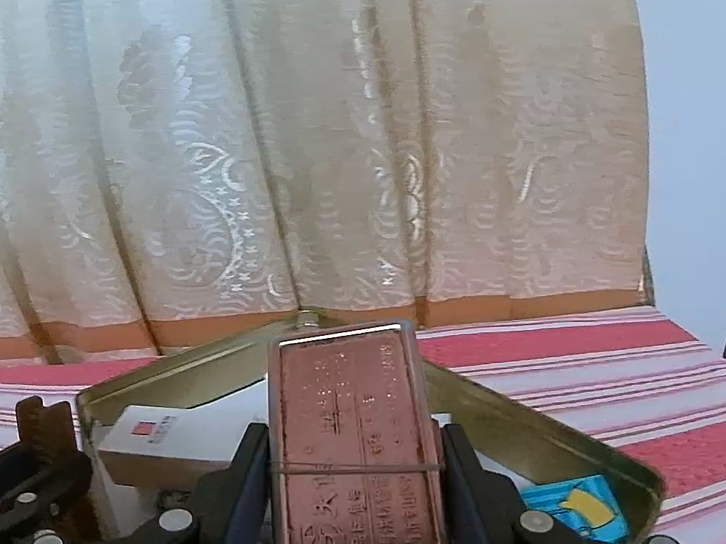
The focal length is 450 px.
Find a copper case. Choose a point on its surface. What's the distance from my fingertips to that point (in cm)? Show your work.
Where the fingertips would meet: at (355, 443), depth ≈ 12.9 cm
Copper case: at (356, 503), depth ≈ 9.9 cm
Forward = object depth − fingertip depth = 9.9 − 12.9 = -3.0 cm
Right of the fingertips ≈ 0.0 cm
Down from the fingertips ≈ 0.6 cm
Distance = √(forward² + right² + down²) = √((-3.0)² + 0.0² + 0.6²) = 3.1 cm
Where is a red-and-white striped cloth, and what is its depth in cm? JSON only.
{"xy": [639, 371], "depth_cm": 31.3}
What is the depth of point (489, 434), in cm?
23.7
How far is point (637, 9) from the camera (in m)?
0.267
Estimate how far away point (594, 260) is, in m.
0.398
